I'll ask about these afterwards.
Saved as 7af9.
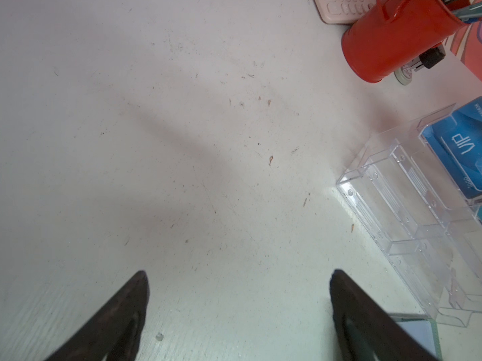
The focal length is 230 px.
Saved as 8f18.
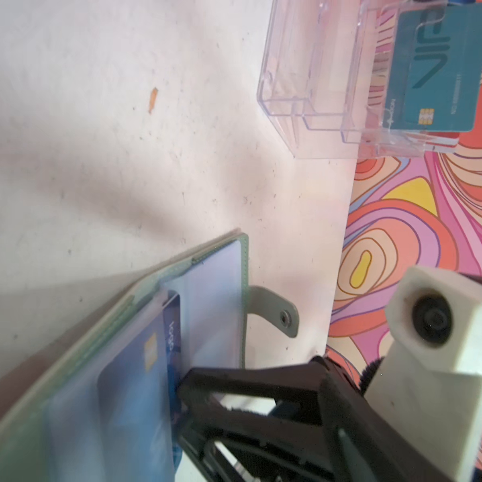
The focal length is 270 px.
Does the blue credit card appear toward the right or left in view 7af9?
right

